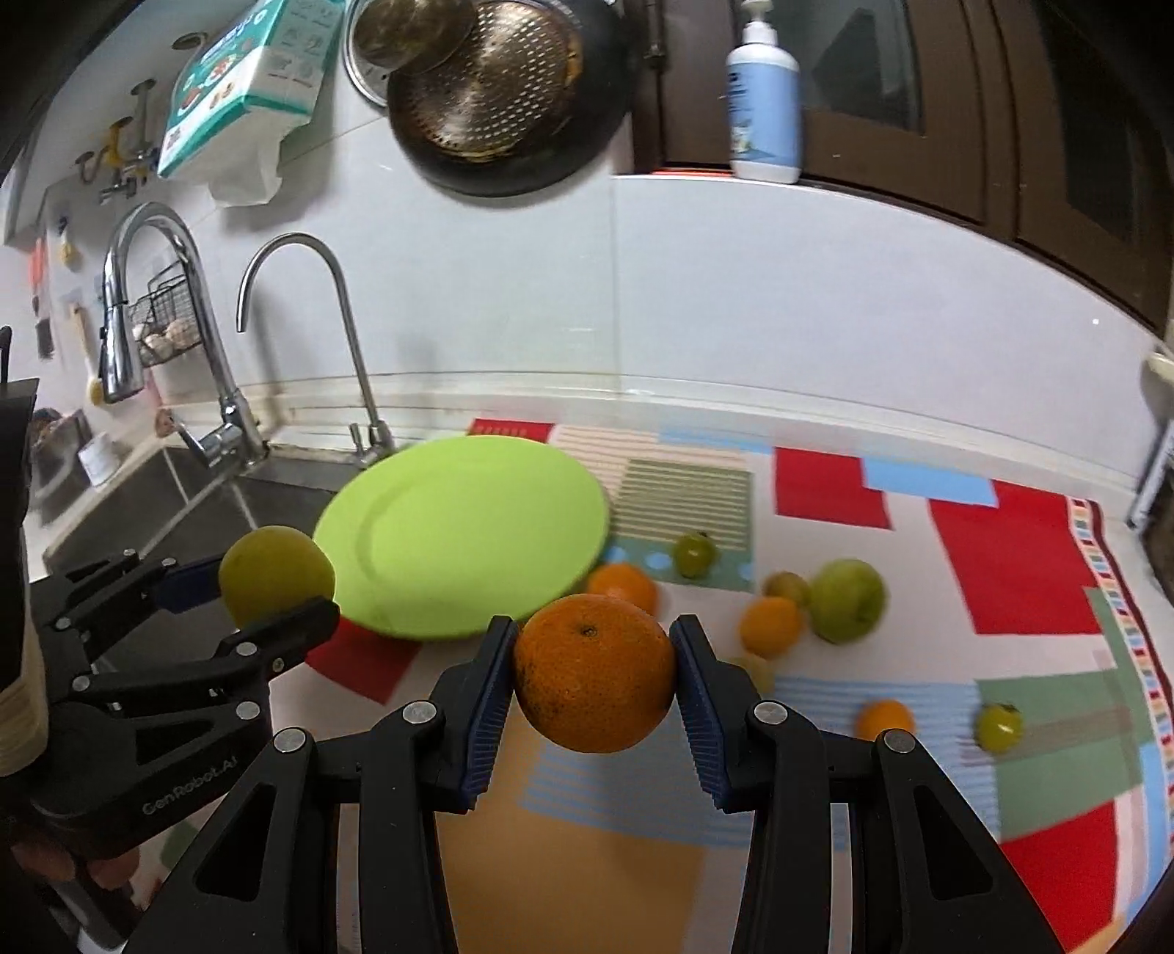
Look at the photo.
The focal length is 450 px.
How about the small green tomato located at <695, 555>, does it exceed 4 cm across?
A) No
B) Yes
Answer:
A) No
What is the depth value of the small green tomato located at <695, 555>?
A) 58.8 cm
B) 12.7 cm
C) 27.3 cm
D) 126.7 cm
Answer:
C) 27.3 cm
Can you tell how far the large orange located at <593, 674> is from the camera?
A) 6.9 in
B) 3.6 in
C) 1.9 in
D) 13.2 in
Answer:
B) 3.6 in
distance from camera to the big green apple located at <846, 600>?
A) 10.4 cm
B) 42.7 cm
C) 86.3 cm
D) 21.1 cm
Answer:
D) 21.1 cm
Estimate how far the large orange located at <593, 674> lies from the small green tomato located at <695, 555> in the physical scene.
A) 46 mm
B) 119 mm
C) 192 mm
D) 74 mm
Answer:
C) 192 mm
